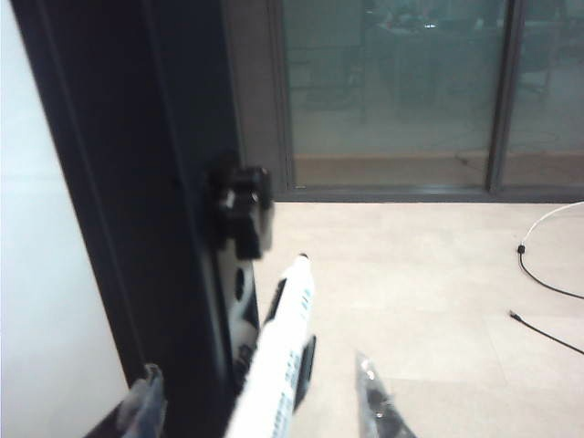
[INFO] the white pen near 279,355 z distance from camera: 11 centimeters
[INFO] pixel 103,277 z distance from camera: 9 centimeters
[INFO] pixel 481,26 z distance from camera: 179 centimeters
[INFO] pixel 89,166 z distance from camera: 8 centimeters
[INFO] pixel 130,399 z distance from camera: 9 centimeters
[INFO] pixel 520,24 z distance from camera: 176 centimeters
